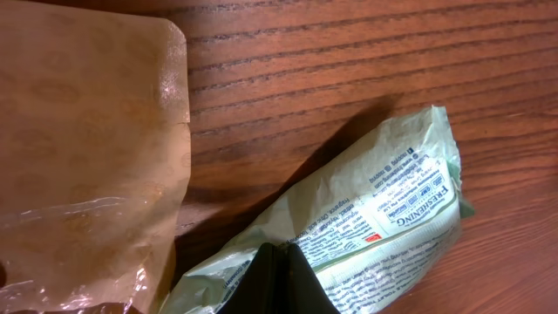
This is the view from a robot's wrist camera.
Fingers up or down in cam image for the packet at (367, 215): up
L/R of the packet at (367, 215) w.r.t. gripper: right
TCP approach distance the packet at (367, 215): 0.005 m
